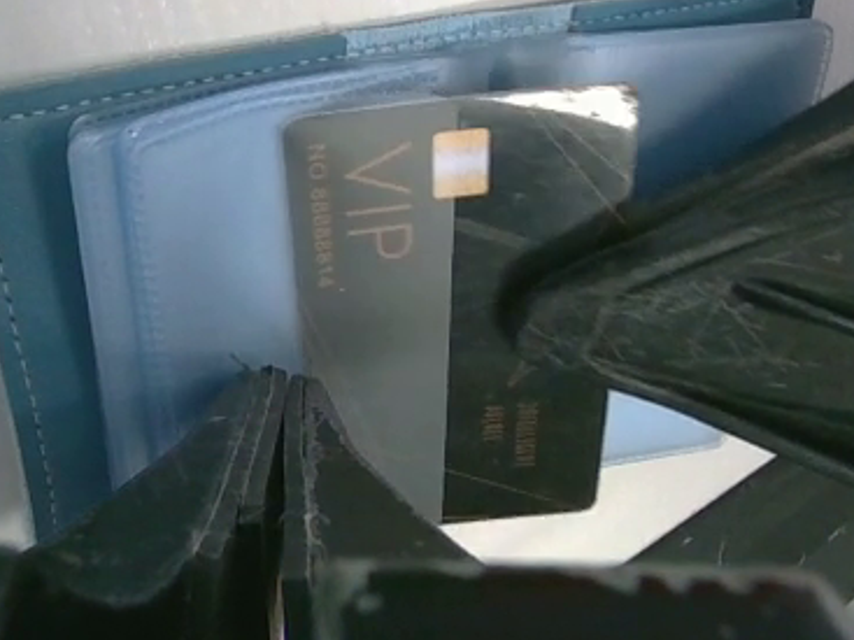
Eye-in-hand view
Q1. Quick one: lateral offset from the jaws to the credit card @ column 478, row 292 in cm? Round it. Positive means right.
A1. 3

Q2. Can you tell me the distance from the gripper's fingers to the card holder @ column 22, row 254 in cm? Round it.
A2. 5

Q3. the depth at the credit card @ column 478, row 292 in cm? Round it.
A3. 15

